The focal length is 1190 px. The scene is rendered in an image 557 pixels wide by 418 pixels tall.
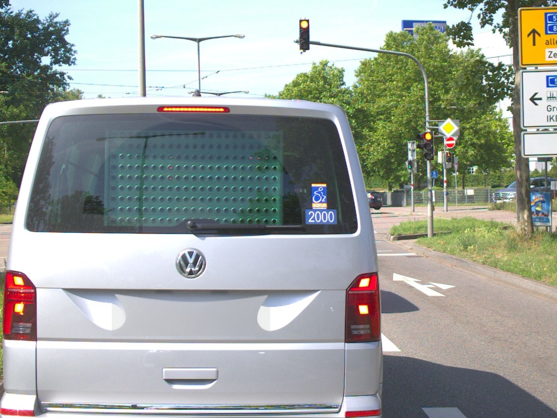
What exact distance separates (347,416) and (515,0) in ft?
75.1

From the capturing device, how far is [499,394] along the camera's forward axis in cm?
910

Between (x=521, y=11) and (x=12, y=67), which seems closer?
(x=521, y=11)

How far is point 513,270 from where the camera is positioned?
20785mm

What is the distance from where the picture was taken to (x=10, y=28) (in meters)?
76.6

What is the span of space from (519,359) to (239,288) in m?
5.81

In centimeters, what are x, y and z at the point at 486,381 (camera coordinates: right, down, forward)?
(170, 140, 977)

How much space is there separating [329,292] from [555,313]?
10.3 m

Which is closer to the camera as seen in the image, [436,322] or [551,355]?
[551,355]

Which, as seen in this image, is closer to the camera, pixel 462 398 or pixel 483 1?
pixel 462 398

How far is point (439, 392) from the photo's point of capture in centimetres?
898

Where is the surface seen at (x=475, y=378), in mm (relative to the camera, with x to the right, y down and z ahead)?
(1607, 1373, 9768)

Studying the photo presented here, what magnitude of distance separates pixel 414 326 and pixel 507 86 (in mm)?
14774

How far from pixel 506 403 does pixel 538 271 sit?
11.5 metres

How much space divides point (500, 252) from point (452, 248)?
2360mm

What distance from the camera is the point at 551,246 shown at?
26.4 metres

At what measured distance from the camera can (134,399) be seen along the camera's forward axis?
538 centimetres

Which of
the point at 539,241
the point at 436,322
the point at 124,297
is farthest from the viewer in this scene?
the point at 539,241

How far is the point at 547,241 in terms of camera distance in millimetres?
26922

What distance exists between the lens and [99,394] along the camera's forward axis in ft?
17.6

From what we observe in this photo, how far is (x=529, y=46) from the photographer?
26833 mm

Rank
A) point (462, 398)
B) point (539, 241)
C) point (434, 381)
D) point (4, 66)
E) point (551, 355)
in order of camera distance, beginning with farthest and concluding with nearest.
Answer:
point (4, 66) > point (539, 241) > point (551, 355) > point (434, 381) > point (462, 398)

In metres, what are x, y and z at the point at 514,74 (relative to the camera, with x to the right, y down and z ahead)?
(5.43, -3.08, 27.51)
